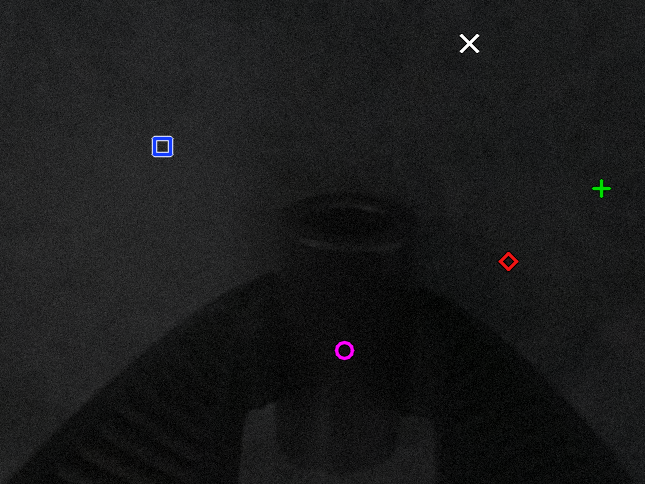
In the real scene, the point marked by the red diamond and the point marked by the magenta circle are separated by 2.8 centimeters, point to point.
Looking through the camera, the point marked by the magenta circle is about 11.1 centimeters away.
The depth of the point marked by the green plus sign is 11.5 centimeters.
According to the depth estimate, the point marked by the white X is 10.8 centimeters from the camera.
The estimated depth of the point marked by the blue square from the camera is 11.7 centimeters.
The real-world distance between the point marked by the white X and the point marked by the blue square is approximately 4.4 centimeters.
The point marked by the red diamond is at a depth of 12.1 centimeters.
